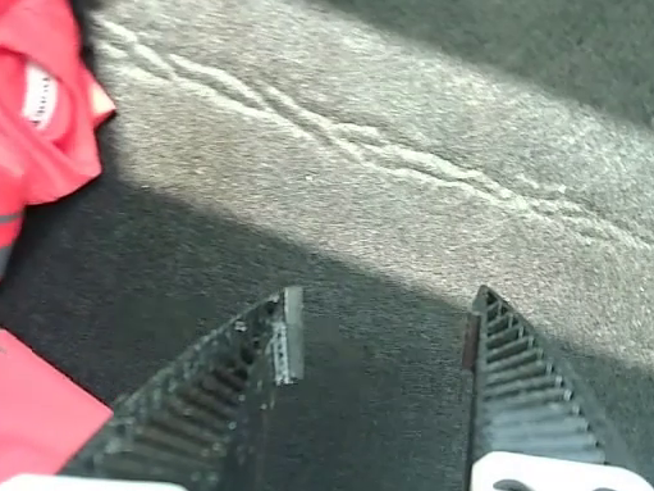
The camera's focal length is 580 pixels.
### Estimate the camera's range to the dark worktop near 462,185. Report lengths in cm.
About 21.2 cm.

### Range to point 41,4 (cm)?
About 17.6 cm.

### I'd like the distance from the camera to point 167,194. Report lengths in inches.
About 8.4 in.

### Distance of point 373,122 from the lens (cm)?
About 20.4 cm.

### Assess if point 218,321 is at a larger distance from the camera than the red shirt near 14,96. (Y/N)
Y.

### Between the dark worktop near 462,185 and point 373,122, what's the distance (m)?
About 0.041 m.

